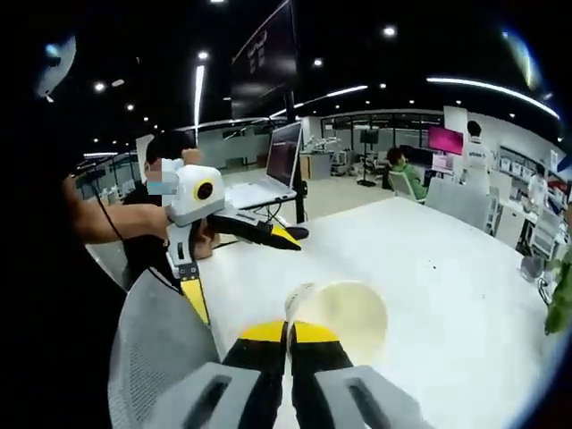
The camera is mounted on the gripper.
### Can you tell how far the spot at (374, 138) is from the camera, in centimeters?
365.1

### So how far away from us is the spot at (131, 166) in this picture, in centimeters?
337.7

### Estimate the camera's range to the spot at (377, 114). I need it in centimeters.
424.2

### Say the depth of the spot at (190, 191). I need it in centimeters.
19.8

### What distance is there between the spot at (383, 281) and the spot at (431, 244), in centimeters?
32.7

